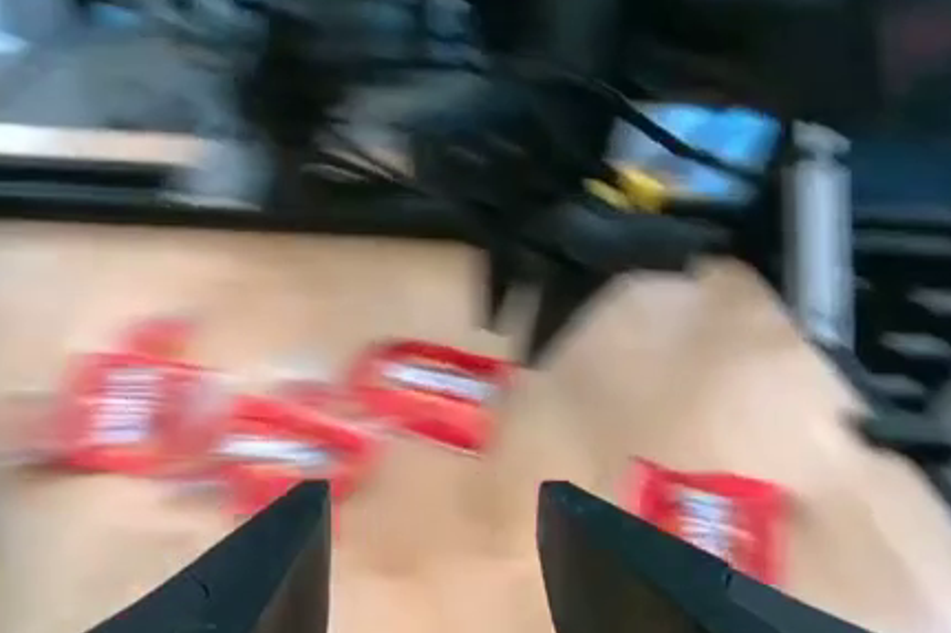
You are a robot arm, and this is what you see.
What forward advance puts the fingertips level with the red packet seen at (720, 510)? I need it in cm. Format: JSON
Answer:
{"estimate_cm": 20.6}
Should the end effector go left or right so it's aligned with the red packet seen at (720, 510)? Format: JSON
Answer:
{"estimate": "right"}
